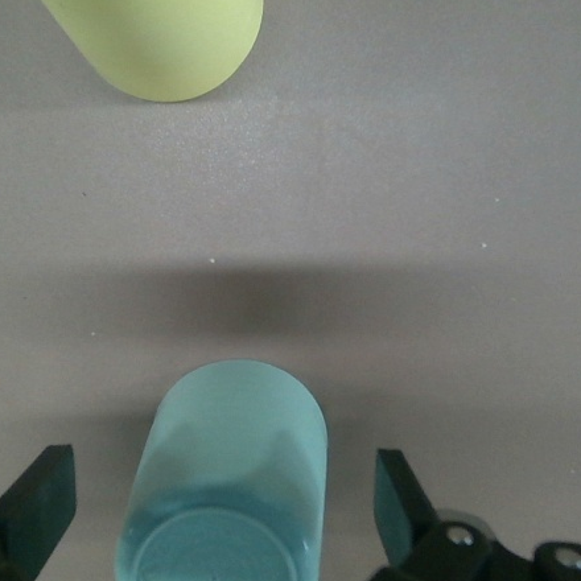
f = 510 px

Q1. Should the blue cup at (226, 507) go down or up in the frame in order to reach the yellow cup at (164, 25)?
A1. up

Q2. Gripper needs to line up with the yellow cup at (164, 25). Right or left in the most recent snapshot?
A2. left

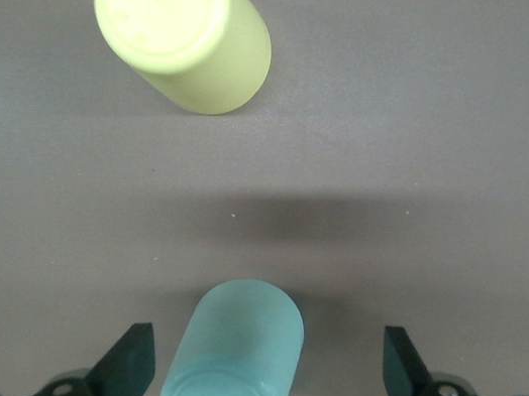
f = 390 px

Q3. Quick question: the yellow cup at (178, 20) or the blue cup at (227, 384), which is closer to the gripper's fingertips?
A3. the blue cup

